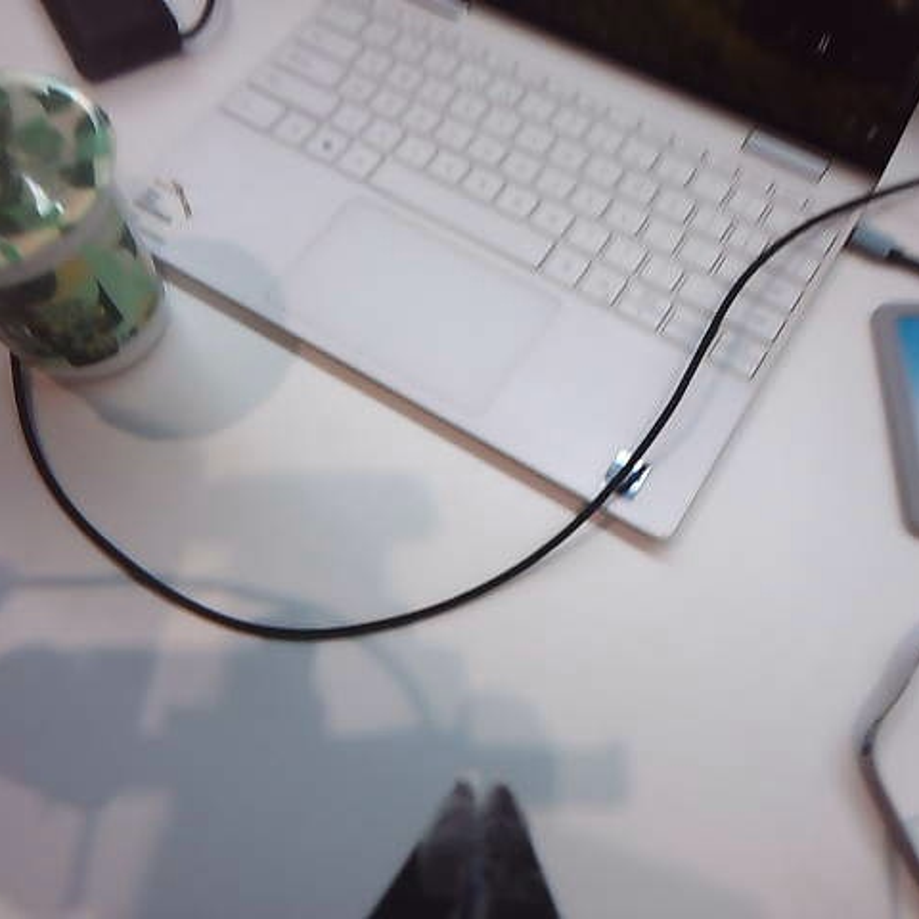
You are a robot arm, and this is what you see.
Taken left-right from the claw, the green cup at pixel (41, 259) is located 16.7 centimetres left.
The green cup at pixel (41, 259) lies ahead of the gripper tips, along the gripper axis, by 21.7 centimetres.
